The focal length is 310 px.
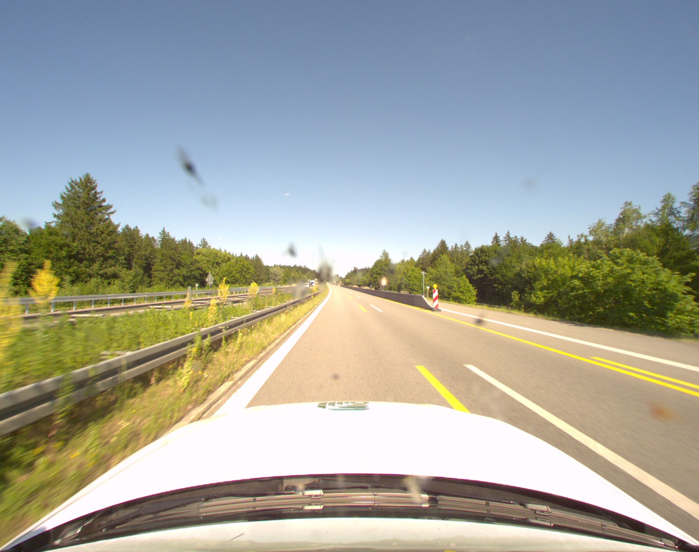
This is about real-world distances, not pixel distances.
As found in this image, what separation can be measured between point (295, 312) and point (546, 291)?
1449 centimetres

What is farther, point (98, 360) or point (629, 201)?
point (629, 201)

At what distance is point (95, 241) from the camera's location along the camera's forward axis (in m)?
39.6

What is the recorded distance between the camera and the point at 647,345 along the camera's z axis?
751 cm

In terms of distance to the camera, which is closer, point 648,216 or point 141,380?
point 141,380

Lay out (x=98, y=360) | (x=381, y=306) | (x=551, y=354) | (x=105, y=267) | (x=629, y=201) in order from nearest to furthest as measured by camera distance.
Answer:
(x=98, y=360), (x=551, y=354), (x=381, y=306), (x=629, y=201), (x=105, y=267)

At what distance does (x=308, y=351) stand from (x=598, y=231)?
134 ft

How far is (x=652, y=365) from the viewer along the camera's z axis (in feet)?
18.7

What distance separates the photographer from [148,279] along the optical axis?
46521 mm

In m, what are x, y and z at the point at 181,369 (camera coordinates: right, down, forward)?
(-2.17, 1.18, 3.94)

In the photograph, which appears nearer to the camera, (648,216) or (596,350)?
(596,350)

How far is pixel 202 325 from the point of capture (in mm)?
5585

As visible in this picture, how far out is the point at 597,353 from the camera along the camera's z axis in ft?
21.9

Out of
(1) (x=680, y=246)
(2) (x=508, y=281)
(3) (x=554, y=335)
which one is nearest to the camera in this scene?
(3) (x=554, y=335)

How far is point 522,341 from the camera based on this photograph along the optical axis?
8.05 m

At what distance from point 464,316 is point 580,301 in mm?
4915

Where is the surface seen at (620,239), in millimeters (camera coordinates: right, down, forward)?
(28034, -3667, 33757)

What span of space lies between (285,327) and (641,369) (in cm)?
830

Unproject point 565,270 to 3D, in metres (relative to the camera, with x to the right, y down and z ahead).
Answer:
(11.91, -0.28, 17.92)

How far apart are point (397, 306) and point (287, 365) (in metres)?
16.1

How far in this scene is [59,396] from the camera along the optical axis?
255 cm

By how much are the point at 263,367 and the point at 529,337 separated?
709cm

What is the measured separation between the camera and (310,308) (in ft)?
58.9
